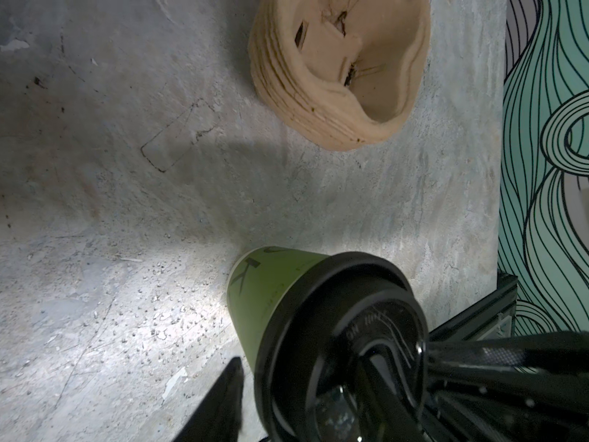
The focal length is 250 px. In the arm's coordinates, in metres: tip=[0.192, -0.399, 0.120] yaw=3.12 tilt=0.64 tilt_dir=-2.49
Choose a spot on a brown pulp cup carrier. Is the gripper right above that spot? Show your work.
Brown pulp cup carrier: pixel (340, 54)
Where the gripper would land: (295, 366)
Gap right in the image: about 0.081 m
Gap up in the image: about 0.161 m
Image right, in the arm's axes = (cos(yaw), sin(yaw)) = (cos(3.12), sin(3.12)) = (-1.000, 0.022)
Image up, in the arm's axes = (-sin(yaw), cos(yaw)) = (-0.022, -1.000)
Move = gap right * image right + gap up * image up = 0.081 * (-1.000, 0.022) + 0.161 * (-0.022, -1.000) = (-0.085, -0.159) m
Goal = tip + move = (0.192, -0.399) + (-0.085, -0.159) = (0.107, -0.558) m
Distance to move = sqrt((-0.085)^2 + (-0.159)^2) = 0.180 m
Lined up (within 0.02 m)? 0.180 >= 0.02, so no
